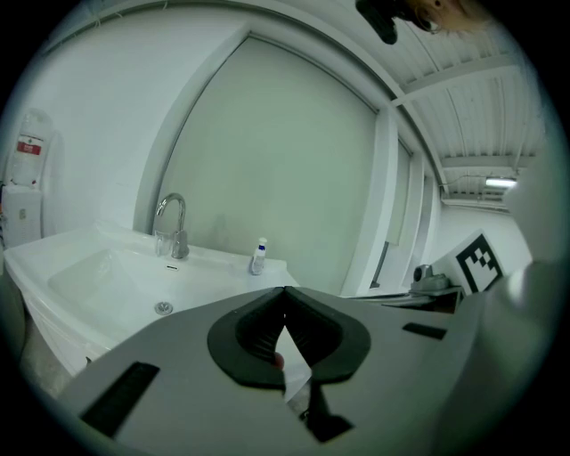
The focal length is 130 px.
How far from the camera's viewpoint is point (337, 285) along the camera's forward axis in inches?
43.61

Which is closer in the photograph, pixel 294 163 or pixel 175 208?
pixel 175 208

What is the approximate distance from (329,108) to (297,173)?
26.36 inches

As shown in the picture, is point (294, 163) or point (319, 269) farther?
point (319, 269)

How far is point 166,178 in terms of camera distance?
0.54m

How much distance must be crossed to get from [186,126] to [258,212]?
63.8 cm

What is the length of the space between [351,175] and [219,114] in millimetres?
1022

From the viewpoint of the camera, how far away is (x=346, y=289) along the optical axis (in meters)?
1.11

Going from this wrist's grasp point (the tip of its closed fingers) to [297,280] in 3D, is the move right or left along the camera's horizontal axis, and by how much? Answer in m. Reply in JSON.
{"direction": "right", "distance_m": 0.088}

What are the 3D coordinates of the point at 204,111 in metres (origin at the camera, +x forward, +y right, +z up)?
(0.548, -0.444, 0.640)

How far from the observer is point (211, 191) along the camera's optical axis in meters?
0.64

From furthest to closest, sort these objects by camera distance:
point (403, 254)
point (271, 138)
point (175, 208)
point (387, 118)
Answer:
point (403, 254) → point (387, 118) → point (271, 138) → point (175, 208)

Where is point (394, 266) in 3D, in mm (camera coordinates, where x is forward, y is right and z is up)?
(1513, 1537, -574)

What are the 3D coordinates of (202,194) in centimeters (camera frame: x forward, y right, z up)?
(62.7, -42.2, 16.2)

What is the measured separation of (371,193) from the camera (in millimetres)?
1082

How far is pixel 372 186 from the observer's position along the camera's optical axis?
1.08 meters

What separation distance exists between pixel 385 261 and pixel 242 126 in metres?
2.26

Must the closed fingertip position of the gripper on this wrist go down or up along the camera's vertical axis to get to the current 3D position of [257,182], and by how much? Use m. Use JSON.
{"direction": "up", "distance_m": 0.298}

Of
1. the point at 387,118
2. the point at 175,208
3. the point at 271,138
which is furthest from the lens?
the point at 387,118

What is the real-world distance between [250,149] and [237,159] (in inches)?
3.91

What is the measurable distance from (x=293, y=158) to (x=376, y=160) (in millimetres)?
906

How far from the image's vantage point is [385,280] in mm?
1577

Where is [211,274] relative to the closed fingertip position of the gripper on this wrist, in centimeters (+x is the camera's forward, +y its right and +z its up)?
(34.6, -28.1, -13.3)

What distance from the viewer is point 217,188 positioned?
65.1 cm

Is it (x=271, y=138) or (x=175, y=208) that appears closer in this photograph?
(x=175, y=208)

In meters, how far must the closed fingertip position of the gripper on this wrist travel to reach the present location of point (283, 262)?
0.58

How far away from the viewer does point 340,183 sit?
95.2 cm
